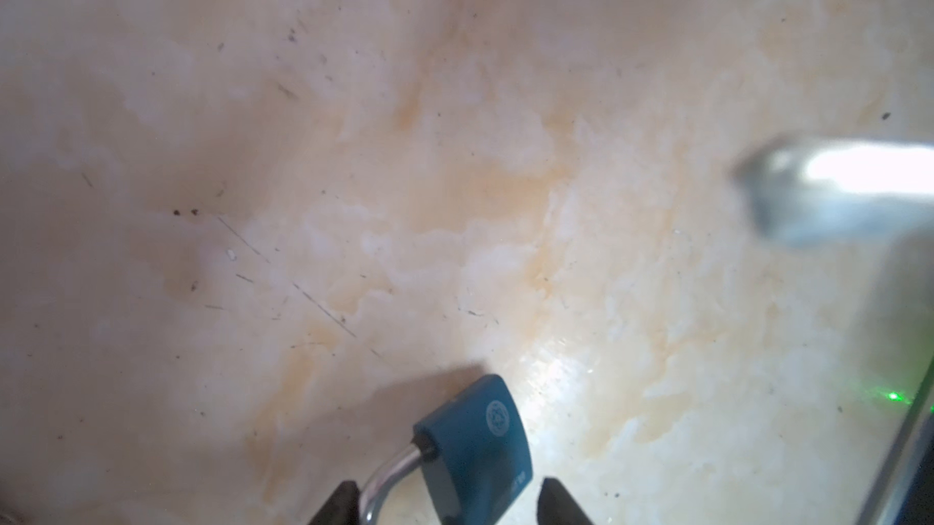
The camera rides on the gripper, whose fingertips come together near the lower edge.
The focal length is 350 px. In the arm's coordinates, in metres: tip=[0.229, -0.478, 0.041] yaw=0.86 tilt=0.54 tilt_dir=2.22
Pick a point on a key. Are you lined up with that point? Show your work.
Key: pixel (845, 186)
Spot straight below the gripper: (445, 503)
Offset right in the picture ~ 0.179 m
Offset up in the picture ~ 0.101 m
Picture right, in the arm's axes = (cos(yaw), sin(yaw)) = (cos(0.86), sin(0.86)) = (0.652, 0.758)
Picture up, in the arm's axes = (-sin(yaw), cos(yaw)) = (-0.758, 0.652)
Move = offset right * picture right + offset up * picture up = 0.179 * (0.652, 0.758) + 0.101 * (-0.758, 0.652) = (0.040, 0.202) m
Goal = tip + move = (0.229, -0.478) + (0.040, 0.202) = (0.269, -0.276) m
Length of the move = sqrt(0.040**2 + 0.202**2) = 0.206 m
Lined up (within 0.02 m)? 0.206 >= 0.02, so no
